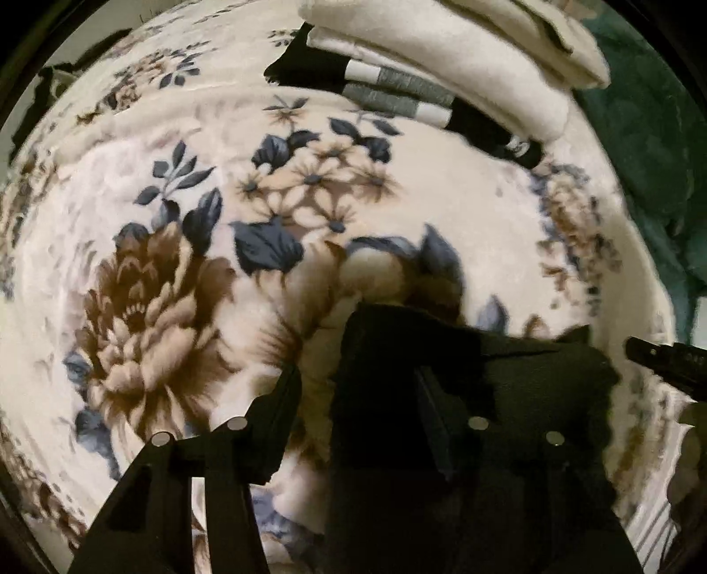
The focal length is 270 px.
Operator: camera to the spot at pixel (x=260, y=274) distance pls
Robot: 6.3 in
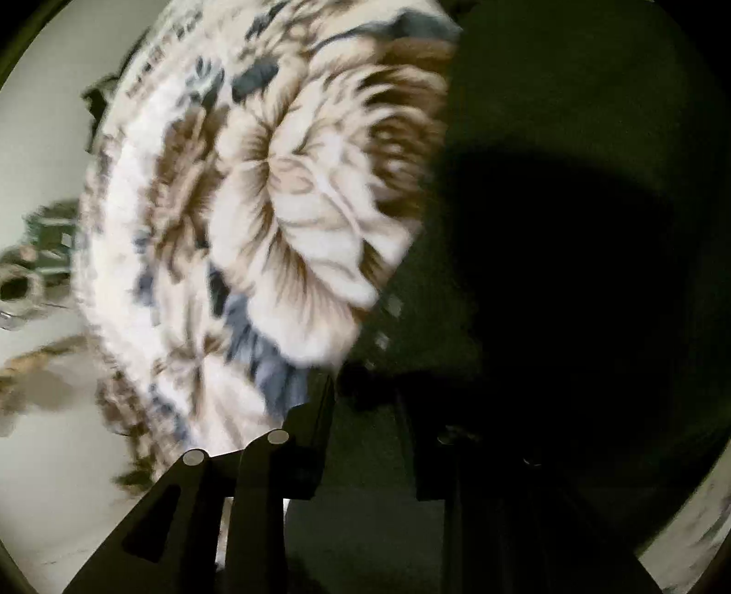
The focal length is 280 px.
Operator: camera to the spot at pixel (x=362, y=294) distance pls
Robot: 5.7 in
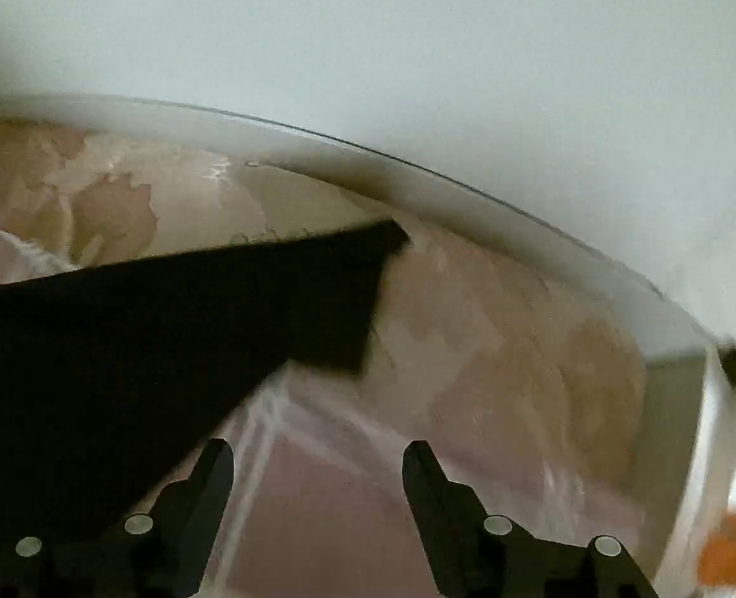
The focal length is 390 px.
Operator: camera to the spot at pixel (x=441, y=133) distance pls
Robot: 7.9 in
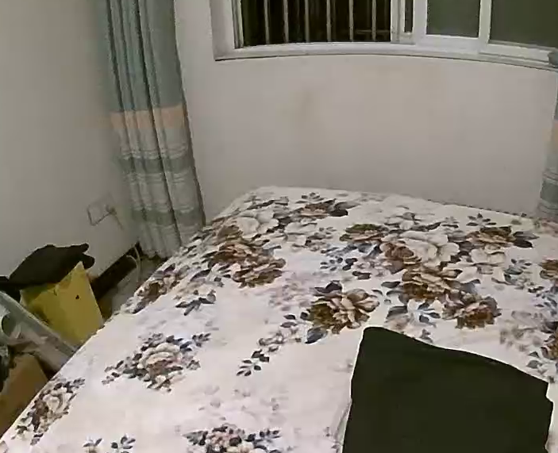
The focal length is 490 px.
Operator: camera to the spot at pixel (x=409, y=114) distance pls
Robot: 65.7 in
